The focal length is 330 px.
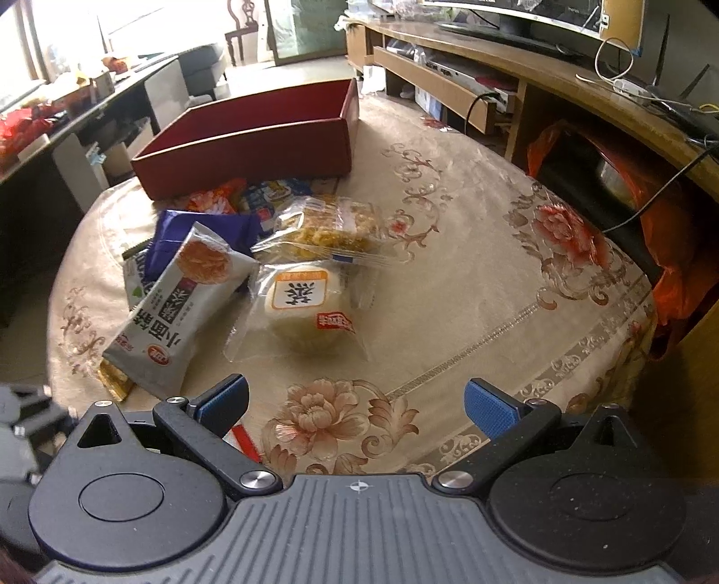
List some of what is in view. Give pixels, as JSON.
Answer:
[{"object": "orange bag", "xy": [674, 252]}]

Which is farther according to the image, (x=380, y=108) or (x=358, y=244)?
(x=380, y=108)

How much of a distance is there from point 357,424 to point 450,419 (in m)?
0.058

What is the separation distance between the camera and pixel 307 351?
0.222 meters

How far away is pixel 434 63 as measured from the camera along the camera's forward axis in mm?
580

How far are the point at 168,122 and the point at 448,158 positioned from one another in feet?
4.083

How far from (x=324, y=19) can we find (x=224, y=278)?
2.937 meters

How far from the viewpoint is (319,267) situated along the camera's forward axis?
227 mm

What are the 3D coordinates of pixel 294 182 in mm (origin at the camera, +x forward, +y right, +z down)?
(341, -69, -131)

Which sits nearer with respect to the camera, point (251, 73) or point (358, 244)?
point (358, 244)

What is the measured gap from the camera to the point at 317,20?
6.604ft

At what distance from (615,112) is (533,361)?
0.305 m

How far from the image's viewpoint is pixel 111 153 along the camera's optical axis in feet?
2.430

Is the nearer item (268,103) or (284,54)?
(268,103)

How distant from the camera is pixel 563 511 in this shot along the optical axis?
1.64 inches

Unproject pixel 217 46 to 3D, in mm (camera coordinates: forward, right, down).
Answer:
(1379, -814, -1484)

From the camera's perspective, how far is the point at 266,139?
0.315 meters

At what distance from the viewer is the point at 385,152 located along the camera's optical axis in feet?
1.265
